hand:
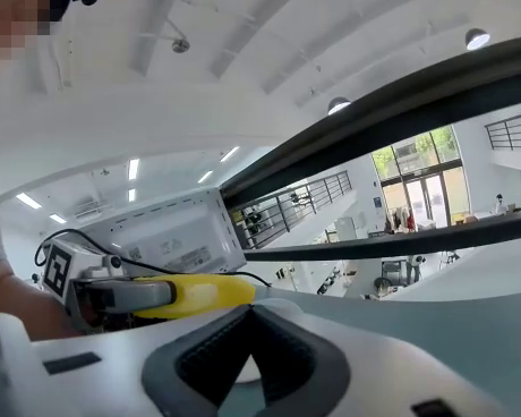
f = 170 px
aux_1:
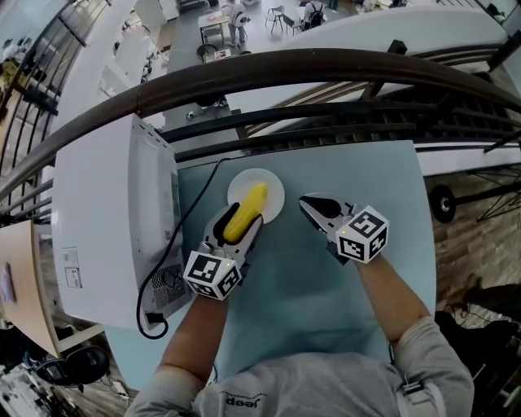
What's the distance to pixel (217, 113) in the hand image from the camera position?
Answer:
2.87 m.
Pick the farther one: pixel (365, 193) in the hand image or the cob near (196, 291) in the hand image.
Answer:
Pixel (365, 193) in the hand image.
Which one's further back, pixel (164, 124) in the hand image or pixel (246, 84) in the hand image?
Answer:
Pixel (246, 84) in the hand image.
